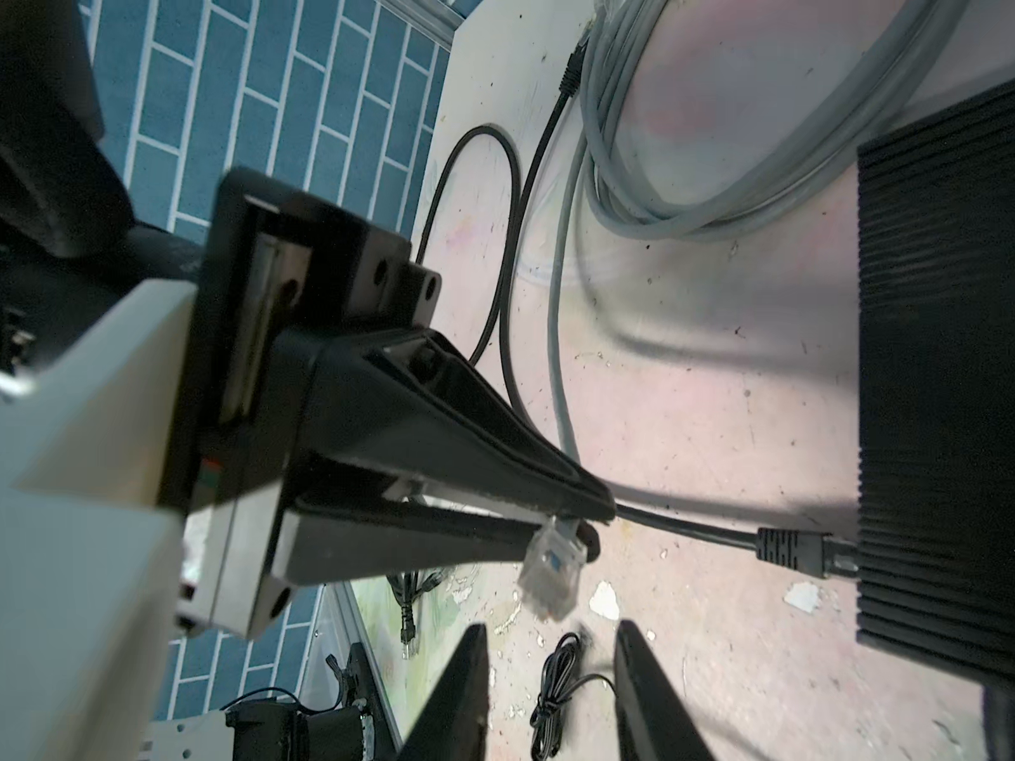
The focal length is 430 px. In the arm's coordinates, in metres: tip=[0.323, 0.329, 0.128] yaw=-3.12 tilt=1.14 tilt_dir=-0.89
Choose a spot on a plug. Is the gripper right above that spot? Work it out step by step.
Plug: at (551, 569)
Going straight down, the gripper lands at: (781, 606)
Offset right in the image: about 0.007 m, ignoring height (the point only appears left of the landing spot because of the viewpoint)
Offset up in the image: about 0.015 m
Image right, in the arm's axes = (cos(yaw), sin(yaw)) = (cos(-3.12), sin(-3.12)) = (-1.000, -0.022)
Image up, in the arm's axes = (-sin(yaw), cos(yaw)) = (0.022, -1.000)
Move = offset right * image right + offset up * image up = 0.007 * (-1.000, -0.022) + 0.015 * (0.022, -1.000) = (-0.007, -0.015) m
New position = tip + move = (0.323, 0.329) + (-0.007, -0.015) = (0.316, 0.314) m
Length of the move = sqrt((-0.007)^2 + (-0.015)^2) = 0.017 m
Lined up (within 0.02 m)? 0.017 < 0.02, so yes
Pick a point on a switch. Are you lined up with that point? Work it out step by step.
Switch: at (1005, 395)
Going straight down, the gripper lands at: (781, 606)
Offset right in the image: about 0.075 m
Offset up in the image: about 0.050 m
Image right, in the arm's axes = (cos(yaw), sin(yaw)) = (cos(-3.12), sin(-3.12)) = (-1.000, -0.022)
Image up, in the arm's axes = (-sin(yaw), cos(yaw)) = (0.022, -1.000)
Move = offset right * image right + offset up * image up = 0.075 * (-1.000, -0.022) + 0.050 * (0.022, -1.000) = (-0.074, -0.052) m
New position = tip + move = (0.323, 0.329) + (-0.074, -0.052) = (0.249, 0.277) m
Length of the move = sqrt((-0.074)^2 + (-0.052)^2) = 0.090 m
Lined up (within 0.02 m)? 0.090 >= 0.02, so no
